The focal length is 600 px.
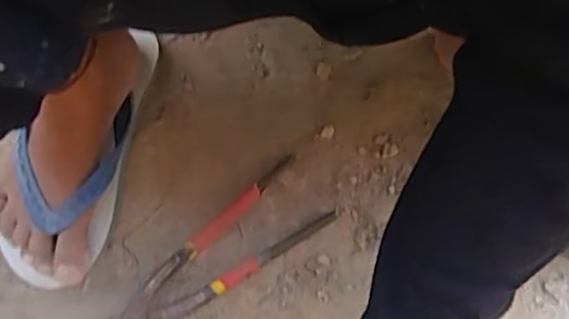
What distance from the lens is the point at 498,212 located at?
11.51 inches

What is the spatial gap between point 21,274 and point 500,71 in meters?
0.41

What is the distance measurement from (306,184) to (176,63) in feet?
0.55

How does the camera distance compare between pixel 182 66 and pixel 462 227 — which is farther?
pixel 182 66

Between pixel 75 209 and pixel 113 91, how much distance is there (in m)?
0.10

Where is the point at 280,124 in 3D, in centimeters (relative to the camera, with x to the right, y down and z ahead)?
(-0.3, -3.2, 55.2)

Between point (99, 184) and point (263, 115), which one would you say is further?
point (263, 115)

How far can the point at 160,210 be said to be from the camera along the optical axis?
528 millimetres

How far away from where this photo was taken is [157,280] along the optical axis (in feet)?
1.60

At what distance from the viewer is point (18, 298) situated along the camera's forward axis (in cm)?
49.4

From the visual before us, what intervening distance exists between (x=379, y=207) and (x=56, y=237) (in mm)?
275

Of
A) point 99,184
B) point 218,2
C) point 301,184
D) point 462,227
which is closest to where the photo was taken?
point 462,227

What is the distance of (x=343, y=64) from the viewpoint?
1.864 feet

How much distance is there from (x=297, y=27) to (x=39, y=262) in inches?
12.31

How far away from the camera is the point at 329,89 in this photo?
560 mm

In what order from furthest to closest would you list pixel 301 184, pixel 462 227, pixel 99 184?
pixel 301 184 > pixel 99 184 > pixel 462 227

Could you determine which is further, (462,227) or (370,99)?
(370,99)

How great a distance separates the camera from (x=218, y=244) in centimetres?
52.5

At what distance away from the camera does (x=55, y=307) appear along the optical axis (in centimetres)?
49.1

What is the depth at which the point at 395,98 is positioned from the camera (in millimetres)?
560

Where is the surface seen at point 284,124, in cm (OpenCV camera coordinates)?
(0.0, -3.2, 55.2)

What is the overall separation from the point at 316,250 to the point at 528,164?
0.890 ft

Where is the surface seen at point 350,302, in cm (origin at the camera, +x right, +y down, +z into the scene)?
(5.5, 12.0, 50.9)
